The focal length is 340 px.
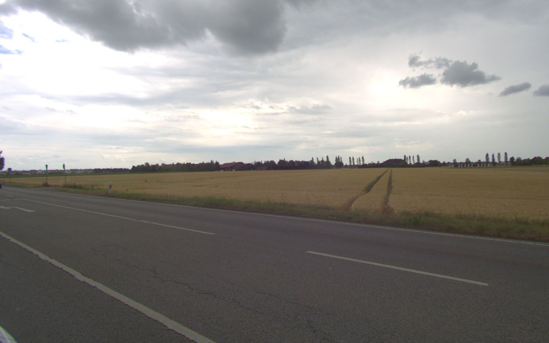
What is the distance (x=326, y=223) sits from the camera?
1047cm

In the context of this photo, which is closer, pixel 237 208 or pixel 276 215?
pixel 276 215

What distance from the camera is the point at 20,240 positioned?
792cm

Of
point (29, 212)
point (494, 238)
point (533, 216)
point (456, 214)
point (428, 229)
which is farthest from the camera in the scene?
point (29, 212)

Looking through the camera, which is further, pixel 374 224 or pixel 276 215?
pixel 276 215

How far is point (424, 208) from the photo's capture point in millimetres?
13725

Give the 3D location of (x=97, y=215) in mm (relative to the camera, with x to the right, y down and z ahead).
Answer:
(-6907, 1653, 13378)

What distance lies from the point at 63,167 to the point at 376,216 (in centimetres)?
3850

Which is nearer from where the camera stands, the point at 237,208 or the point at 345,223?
the point at 345,223

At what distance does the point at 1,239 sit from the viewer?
26.7 feet

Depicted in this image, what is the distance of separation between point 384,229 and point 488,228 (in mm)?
2484

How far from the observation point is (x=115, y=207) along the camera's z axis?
16769mm

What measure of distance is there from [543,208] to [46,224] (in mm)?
17577

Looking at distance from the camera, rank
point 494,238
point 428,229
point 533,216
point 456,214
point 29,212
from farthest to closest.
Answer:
point 29,212
point 456,214
point 533,216
point 428,229
point 494,238

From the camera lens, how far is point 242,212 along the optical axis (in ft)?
45.7

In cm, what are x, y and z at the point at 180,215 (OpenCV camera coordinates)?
(-352, 161, 1282)

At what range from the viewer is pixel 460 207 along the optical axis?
46.2ft

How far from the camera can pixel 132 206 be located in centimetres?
1731

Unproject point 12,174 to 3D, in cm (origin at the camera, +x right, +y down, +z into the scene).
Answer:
(-4388, 50, 5761)

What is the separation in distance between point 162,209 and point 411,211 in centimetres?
1059

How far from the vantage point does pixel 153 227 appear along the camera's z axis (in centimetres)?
994

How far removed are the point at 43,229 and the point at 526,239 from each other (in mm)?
12331

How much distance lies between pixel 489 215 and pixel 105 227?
12241 mm
